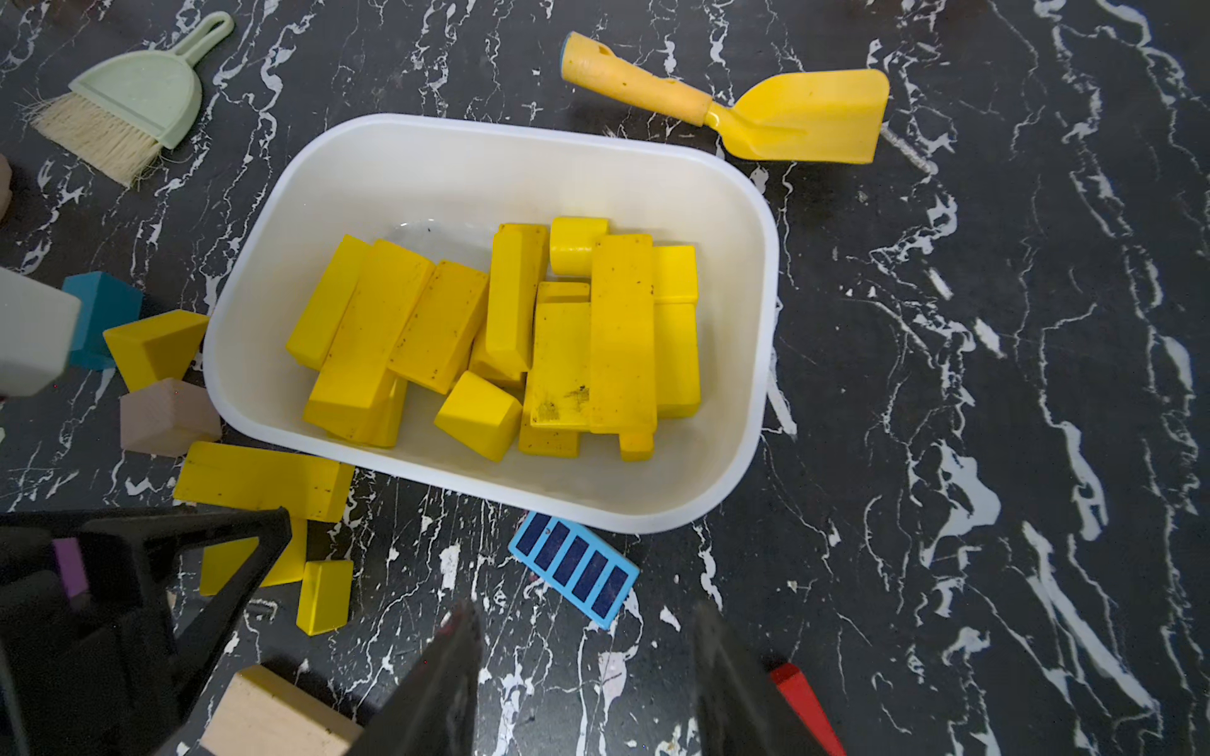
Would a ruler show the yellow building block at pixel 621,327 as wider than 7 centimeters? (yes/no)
No
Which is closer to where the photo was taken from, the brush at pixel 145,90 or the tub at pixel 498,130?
tub
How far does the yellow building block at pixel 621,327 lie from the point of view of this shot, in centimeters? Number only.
19.6
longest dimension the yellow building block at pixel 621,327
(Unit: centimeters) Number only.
9.1
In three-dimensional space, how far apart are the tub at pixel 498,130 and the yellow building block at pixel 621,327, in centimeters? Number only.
11.2
